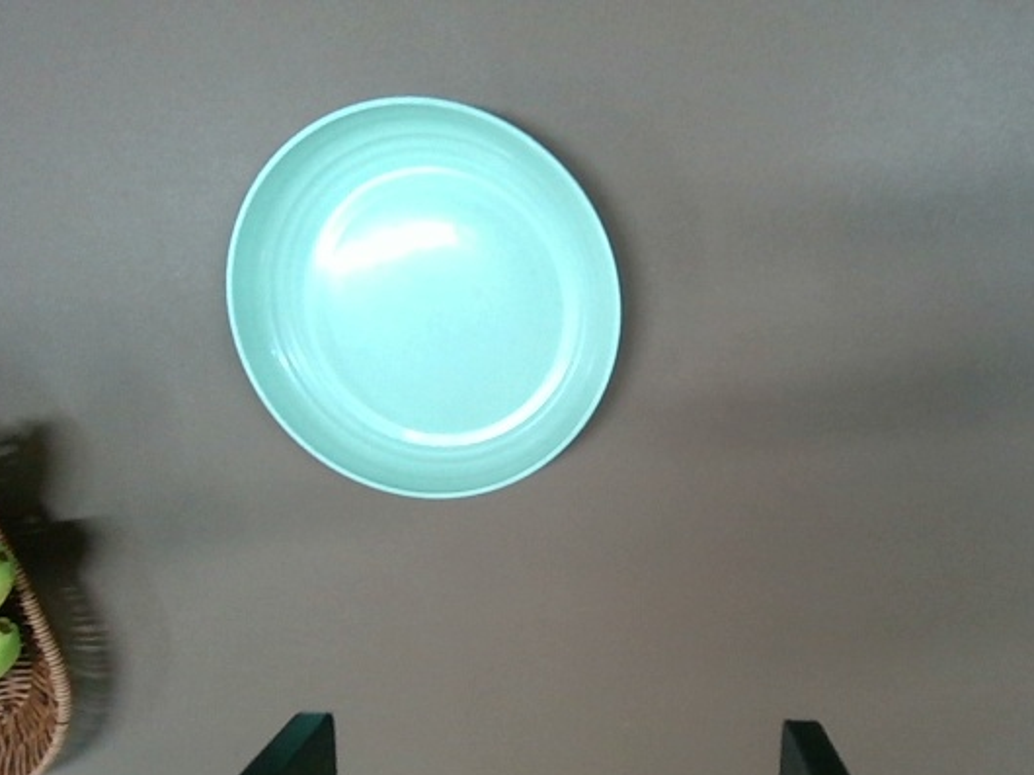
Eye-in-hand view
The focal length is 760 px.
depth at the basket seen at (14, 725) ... 0.48 m
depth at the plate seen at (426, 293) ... 0.40 m
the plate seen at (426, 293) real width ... 0.20 m
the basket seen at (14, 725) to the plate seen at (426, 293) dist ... 0.39 m
